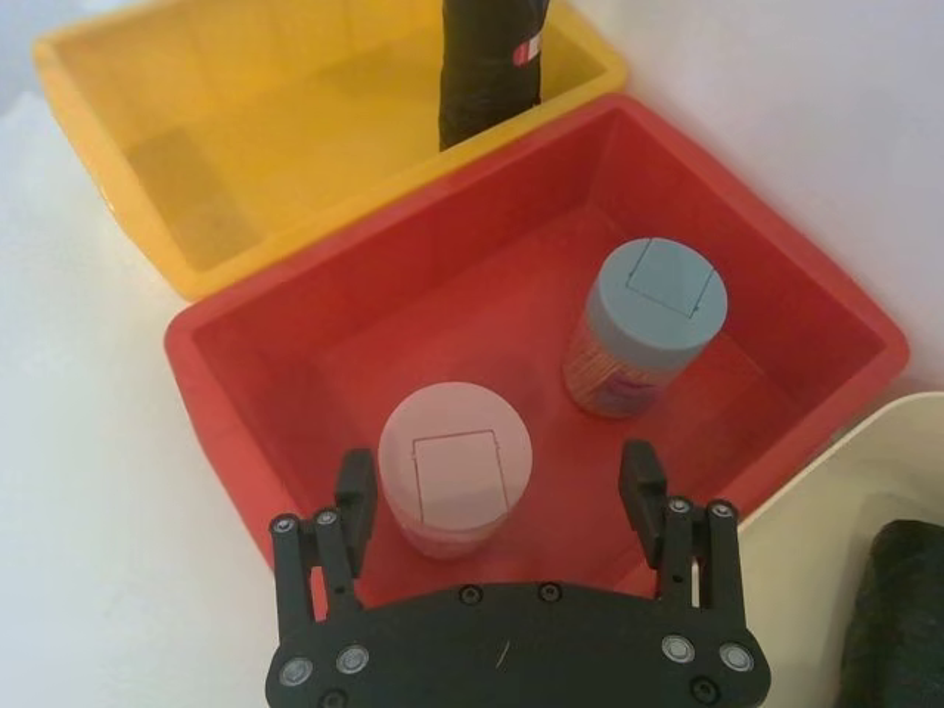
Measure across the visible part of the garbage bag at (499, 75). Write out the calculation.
Physical span ~ 4.7 cm
Edges: (440, 74), (541, 77)
Span in the image = sqrt((541 - 440)**2 + (77 - 74)**2) = 101 px
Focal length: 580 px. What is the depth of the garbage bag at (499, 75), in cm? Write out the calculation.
Distance = focal length * physical span / span in the image = 580 * 4.7 / 101 = 27.0 cm
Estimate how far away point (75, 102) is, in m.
0.26
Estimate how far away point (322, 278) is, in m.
0.24
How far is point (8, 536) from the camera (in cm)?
24.6
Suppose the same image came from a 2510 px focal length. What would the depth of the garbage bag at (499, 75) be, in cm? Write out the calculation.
Distance = focal length * physical span / span in the image = 2510 * 4.7 / 101 = 116.8 cm
